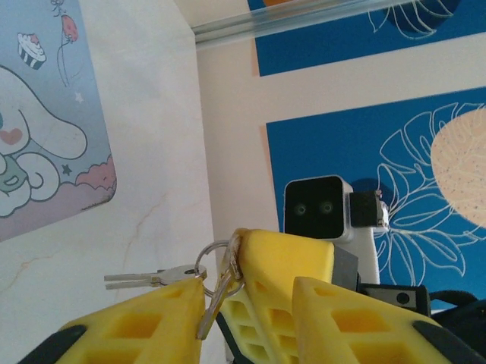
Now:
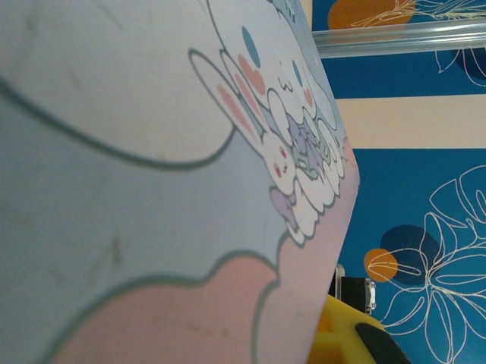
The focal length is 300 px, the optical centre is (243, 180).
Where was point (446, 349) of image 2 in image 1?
[408, 281]
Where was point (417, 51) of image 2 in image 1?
[351, 15]
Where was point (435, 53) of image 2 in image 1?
[368, 14]
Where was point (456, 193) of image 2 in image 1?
[402, 142]
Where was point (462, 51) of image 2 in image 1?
[391, 8]
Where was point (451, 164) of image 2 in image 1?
[395, 116]
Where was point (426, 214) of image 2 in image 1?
[378, 165]
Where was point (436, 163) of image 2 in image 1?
[381, 117]
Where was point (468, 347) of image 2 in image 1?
[428, 277]
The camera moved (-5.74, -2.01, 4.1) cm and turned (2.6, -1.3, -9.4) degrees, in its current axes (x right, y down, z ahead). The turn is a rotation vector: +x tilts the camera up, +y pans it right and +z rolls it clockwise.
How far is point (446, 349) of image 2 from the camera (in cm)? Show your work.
In image 1: (408, 281)
Lens distortion: small
Without the rotation = (408, 281) rotated by (-2.6, 1.3, 9.4) degrees = (400, 325)
Disparity in x = 400 - 446 = -46 px
Pixels from centre = 400 - 243 = 157 px
Depth = (focal length · move right - pixels from centre · move ahead) / disparity = (300 · (-5.74) - 157 · 4.1) / (-46) = (-1722 - 643.7) / (-46) = -2365.7 / (-46) = 51.4 cm
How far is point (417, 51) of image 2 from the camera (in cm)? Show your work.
In image 1: (351, 15)
Lens distortion: small
Without the rotation = (351, 15) rotated by (-2.6, 1.3, 9.4) degrees = (380, 51)
Disparity in x = 380 - 417 = -37 px
Pixels from centre = 380 - 243 = 137 px
Depth = (focal length · move right - pixels from centre · move ahead) / disparity = (300 · (-5.74) - 137 · 4.1) / (-37) = (-1722 - 561.7) / (-37) = -2283.7 / (-37) = 61.7 cm
